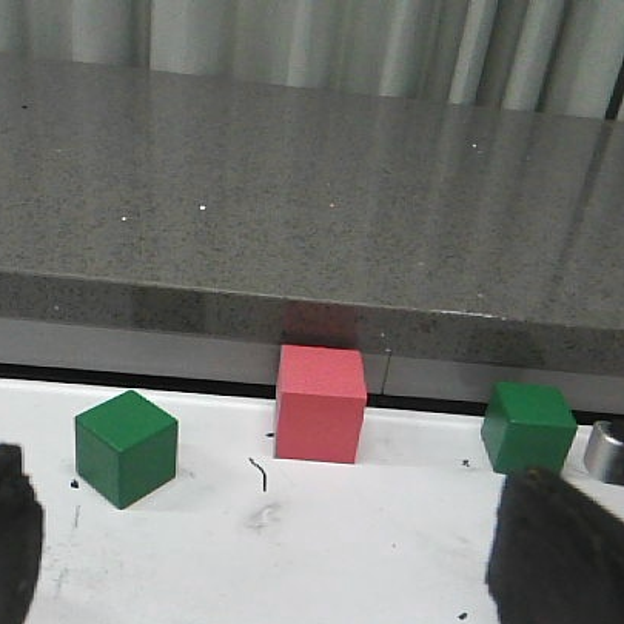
How far is the pink cube located at 319,381 from me, looking through this camera? Use a full sentence. Relative to the camera, the pink cube located at 319,381 sits at a depth of 522 mm.
Looking at the picture, what's the actual width of the pink cube located at 319,381? Use a full sentence. In reality, the pink cube located at 319,381 is 59 mm wide.
